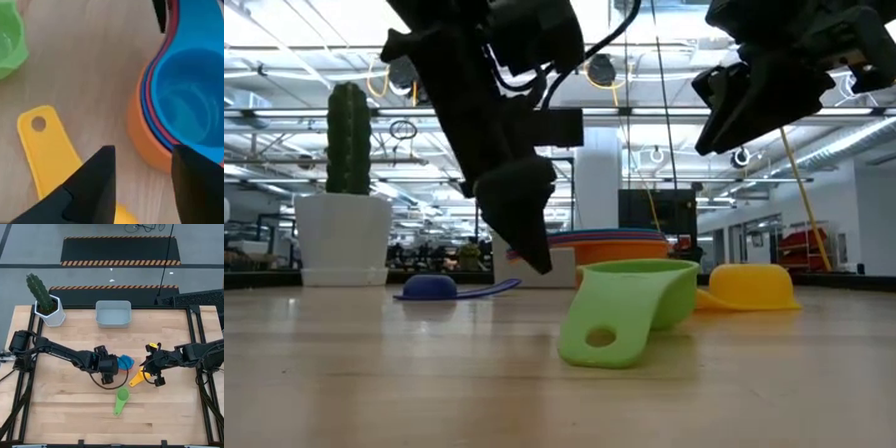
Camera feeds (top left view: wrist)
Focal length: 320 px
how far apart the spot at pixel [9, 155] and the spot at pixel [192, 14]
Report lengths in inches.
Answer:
6.3
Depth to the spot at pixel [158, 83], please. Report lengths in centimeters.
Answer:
21.6
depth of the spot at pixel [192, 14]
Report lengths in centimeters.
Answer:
22.4
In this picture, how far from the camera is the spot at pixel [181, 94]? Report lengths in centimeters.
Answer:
23.0
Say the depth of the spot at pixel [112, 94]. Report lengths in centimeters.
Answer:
25.2
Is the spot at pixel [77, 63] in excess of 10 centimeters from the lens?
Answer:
Yes.
